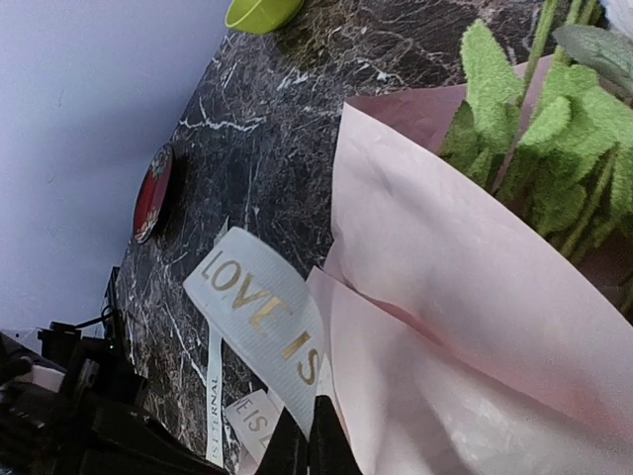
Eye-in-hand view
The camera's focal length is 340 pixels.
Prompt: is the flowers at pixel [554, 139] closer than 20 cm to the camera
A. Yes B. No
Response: A. Yes

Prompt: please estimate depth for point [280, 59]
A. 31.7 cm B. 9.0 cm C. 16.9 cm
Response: A. 31.7 cm

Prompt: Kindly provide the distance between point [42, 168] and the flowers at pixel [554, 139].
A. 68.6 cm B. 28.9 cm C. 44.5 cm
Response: A. 68.6 cm

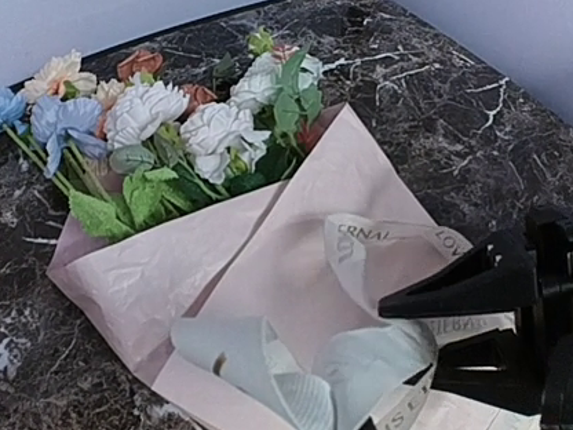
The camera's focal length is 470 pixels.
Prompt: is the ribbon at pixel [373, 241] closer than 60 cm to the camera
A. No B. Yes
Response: B. Yes

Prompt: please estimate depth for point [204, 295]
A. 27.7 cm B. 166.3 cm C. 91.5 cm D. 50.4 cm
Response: A. 27.7 cm

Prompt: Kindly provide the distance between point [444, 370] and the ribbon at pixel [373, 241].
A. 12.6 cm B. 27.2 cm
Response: A. 12.6 cm

